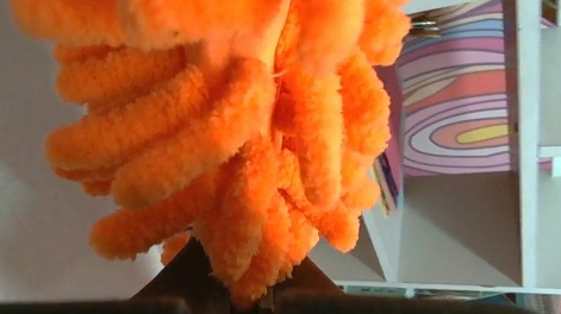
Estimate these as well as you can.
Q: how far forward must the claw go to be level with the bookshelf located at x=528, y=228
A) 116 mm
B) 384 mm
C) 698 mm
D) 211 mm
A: A)
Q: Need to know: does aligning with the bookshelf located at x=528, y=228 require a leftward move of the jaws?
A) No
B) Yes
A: A)
